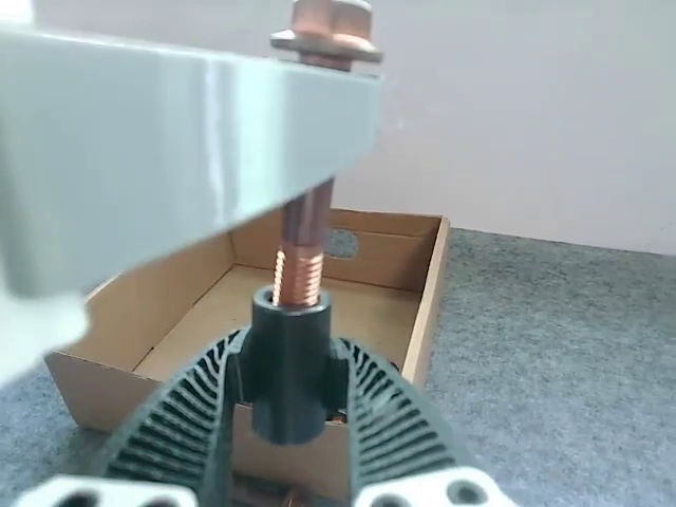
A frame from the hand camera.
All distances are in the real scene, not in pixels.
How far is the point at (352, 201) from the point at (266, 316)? About 0.378 meters apart.
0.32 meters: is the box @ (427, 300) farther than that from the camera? no
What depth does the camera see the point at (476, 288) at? Depth: 0.371 meters.
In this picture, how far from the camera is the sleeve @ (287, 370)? The depth is 0.109 meters.
